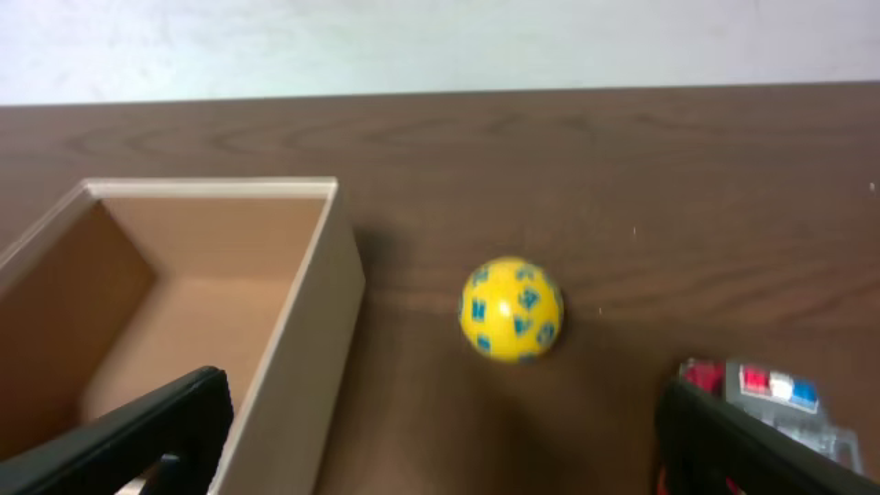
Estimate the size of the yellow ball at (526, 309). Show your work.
True size ≈ 6.2 cm
Edges: (459, 309), (563, 309)
Size in pixels = 563 - 459 = 104 px
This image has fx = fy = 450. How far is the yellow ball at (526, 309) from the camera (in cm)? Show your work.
Depth = focal length · true size / size in pixels = 450 · 6.2 / 104 = 26.8 cm
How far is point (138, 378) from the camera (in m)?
0.31
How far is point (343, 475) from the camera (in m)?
0.26
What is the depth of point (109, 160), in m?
0.51
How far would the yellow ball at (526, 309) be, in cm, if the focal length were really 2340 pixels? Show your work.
Depth = focal length · true size / size in pixels = 2340 · 6.2 / 104 = 139.5 cm
